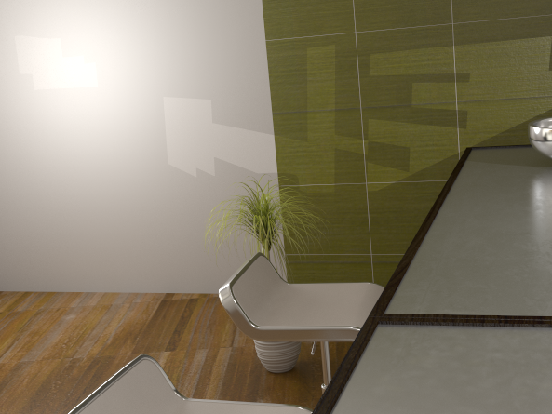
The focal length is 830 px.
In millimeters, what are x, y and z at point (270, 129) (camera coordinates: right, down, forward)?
(-32, -446, 4752)

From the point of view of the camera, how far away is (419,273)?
125cm

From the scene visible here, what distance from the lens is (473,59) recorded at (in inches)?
170

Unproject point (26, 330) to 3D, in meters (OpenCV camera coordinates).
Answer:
(-1.42, 0.70, 4.72)

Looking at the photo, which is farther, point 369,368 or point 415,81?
point 415,81

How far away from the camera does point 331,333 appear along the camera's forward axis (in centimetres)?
218

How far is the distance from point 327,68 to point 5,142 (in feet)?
7.19

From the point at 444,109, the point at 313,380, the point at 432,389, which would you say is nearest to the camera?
the point at 432,389

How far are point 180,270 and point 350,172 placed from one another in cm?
126

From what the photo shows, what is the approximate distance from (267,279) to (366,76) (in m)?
2.28

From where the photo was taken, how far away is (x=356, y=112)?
15.0ft

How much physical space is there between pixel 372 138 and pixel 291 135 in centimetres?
47

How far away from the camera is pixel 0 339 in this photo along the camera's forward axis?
461 cm

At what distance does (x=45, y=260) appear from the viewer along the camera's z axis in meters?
5.42

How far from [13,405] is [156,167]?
1.79m

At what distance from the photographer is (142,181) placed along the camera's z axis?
5.08m

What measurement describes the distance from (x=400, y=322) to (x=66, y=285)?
15.2 ft

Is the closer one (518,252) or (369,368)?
(369,368)

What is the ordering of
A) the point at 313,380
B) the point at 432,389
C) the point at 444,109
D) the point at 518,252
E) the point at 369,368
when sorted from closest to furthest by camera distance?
the point at 432,389
the point at 369,368
the point at 518,252
the point at 313,380
the point at 444,109

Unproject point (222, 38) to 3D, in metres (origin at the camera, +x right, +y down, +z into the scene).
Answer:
(-0.30, -0.97, 4.72)

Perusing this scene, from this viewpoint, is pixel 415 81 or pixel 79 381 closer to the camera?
pixel 79 381

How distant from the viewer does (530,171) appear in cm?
199

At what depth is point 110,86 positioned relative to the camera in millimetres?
5004
